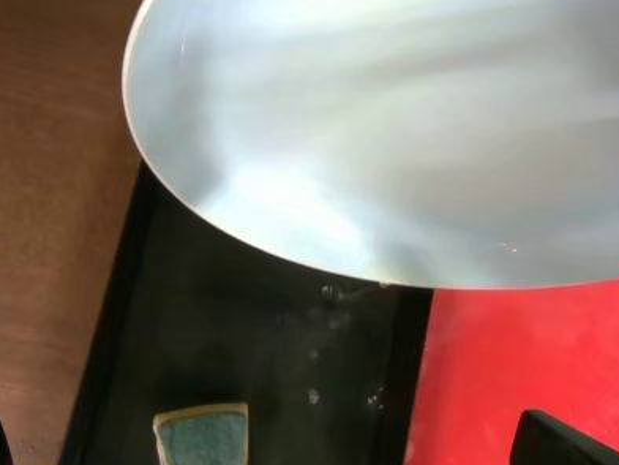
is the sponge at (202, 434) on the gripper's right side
no
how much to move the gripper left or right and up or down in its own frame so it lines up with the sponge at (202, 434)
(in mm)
left: 36 mm and down: 145 mm
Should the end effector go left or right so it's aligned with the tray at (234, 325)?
left
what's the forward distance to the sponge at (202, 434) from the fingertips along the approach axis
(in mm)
approximately 148 mm
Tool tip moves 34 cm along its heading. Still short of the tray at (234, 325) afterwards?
no
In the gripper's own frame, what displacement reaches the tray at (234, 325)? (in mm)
left: 20 mm, down: 111 mm and forward: 208 mm
